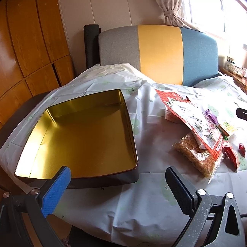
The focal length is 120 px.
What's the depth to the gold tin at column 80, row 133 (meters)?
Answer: 0.302 m.
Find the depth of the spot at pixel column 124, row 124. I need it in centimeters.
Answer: 30.2 cm.
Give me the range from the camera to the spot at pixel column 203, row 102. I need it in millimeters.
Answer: 367 mm.
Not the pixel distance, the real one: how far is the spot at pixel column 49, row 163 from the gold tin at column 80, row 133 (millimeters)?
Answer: 118 mm.
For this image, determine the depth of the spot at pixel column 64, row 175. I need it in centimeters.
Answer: 8.9 cm.
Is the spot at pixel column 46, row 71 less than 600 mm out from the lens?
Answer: No.
